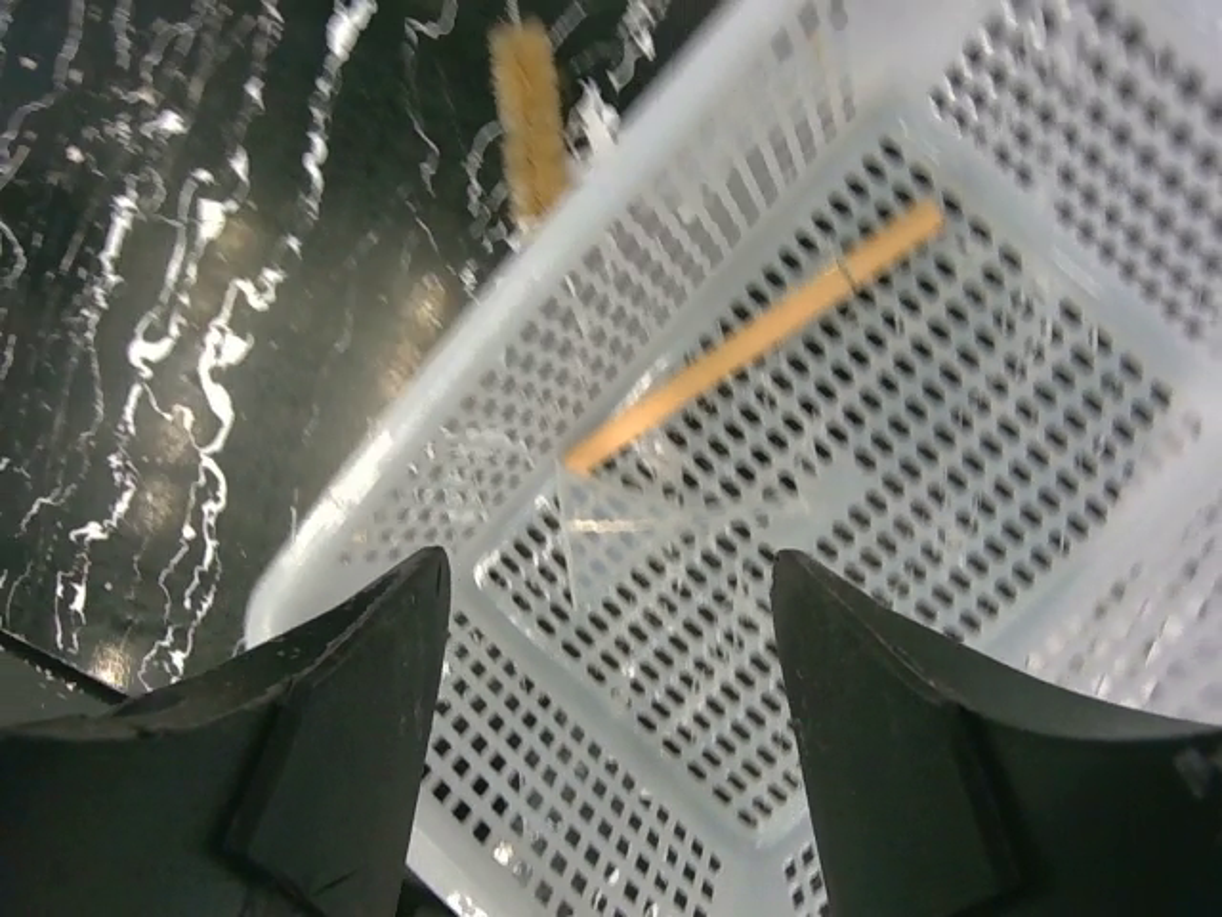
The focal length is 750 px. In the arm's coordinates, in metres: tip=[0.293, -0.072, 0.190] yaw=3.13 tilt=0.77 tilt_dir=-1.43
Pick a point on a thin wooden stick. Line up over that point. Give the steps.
Thin wooden stick: pixel (913, 228)
Going straight down, the gripper lands at: (677, 465)
Offset right in the image ≈ 0.091 m
Offset up in the image ≈ 0.093 m
Image right, in the arm's axes = (cos(yaw), sin(yaw)) = (cos(3.13), sin(3.13)) = (-1.000, 0.012)
Image up, in the arm's axes = (-sin(yaw), cos(yaw)) = (-0.012, -1.000)
Move = offset right * image right + offset up * image up = 0.091 * (-1.000, 0.012) + 0.093 * (-0.012, -1.000) = (-0.092, -0.092) m
New position = tip + move = (0.293, -0.072) + (-0.092, -0.092) = (0.201, -0.164) m
Distance to move = sqrt((-0.092)^2 + (-0.092)^2) = 0.130 m
Lined up before the move (within 0.02 m)? 0.130 >= 0.02, so no
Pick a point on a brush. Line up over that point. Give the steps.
Brush: pixel (524, 62)
Going straight down, the gripper lands at: (677, 465)
Offset right in the image ≈ -0.061 m
Offset up in the image ≈ 0.167 m
Image right, in the arm's axes = (cos(yaw), sin(yaw)) = (cos(3.13), sin(3.13)) = (-1.000, 0.012)
Image up, in the arm's axes = (-sin(yaw), cos(yaw)) = (-0.012, -1.000)
Move = offset right * image right + offset up * image up = -0.061 * (-1.000, 0.012) + 0.167 * (-0.012, -1.000) = (0.059, -0.168) m
New position = tip + move = (0.293, -0.072) + (0.059, -0.168) = (0.352, -0.240) m
Distance to move = sqrt(0.059^2 + (-0.168)^2) = 0.178 m
Lined up before the move (within 0.02 m)? 0.178 >= 0.02, so no
